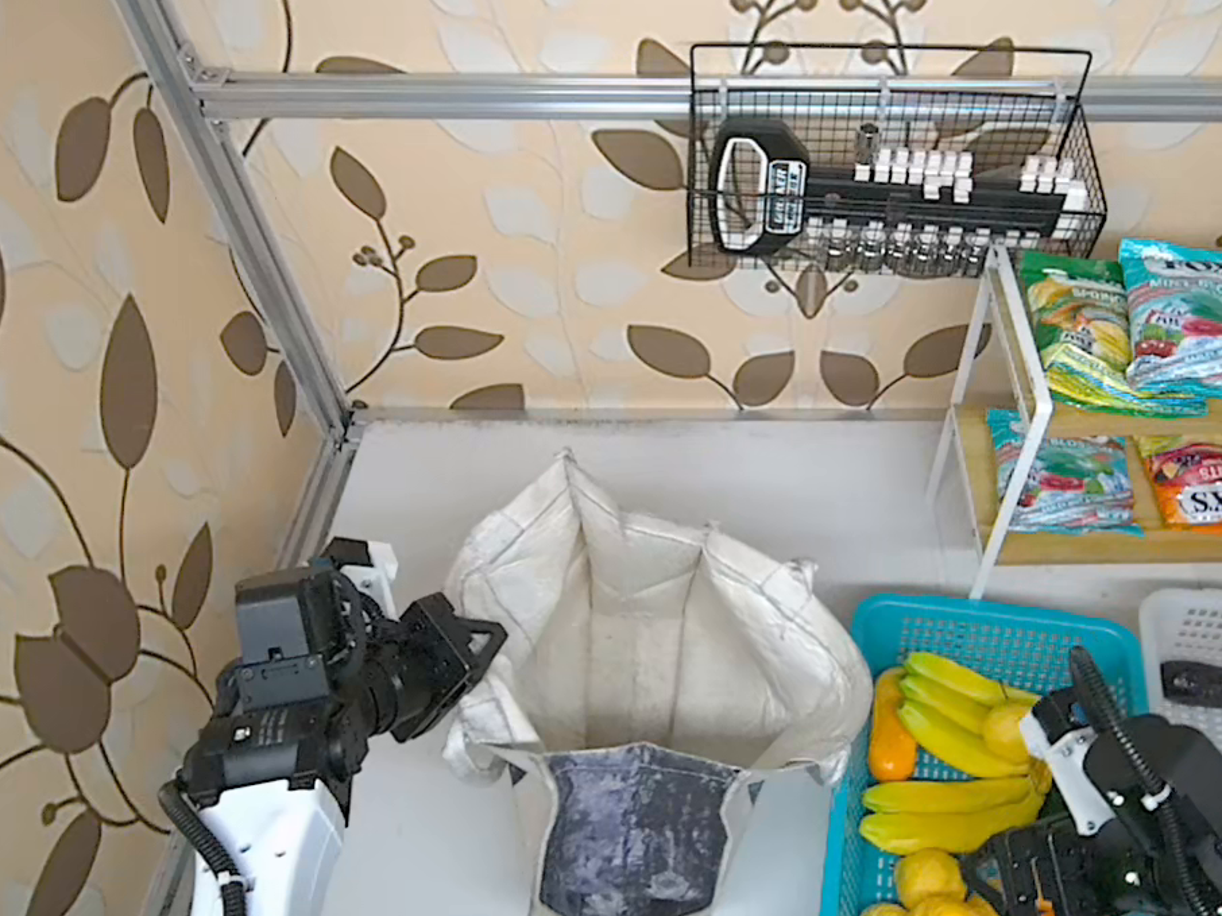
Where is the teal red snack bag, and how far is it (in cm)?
(1203, 324), 75.8 cm
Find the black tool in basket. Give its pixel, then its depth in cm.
(764, 189), 85.1 cm
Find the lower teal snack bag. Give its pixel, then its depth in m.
(1077, 486), 0.906 m
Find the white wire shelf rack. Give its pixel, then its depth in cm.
(1006, 331), 79.7 cm
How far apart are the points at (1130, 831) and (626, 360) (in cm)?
82.2
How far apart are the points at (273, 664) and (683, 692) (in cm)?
45.8
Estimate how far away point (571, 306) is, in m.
1.138
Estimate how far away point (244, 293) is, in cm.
108.0
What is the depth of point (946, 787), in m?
0.885
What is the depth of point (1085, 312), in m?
0.789
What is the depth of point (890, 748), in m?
0.909
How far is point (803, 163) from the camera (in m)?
0.831
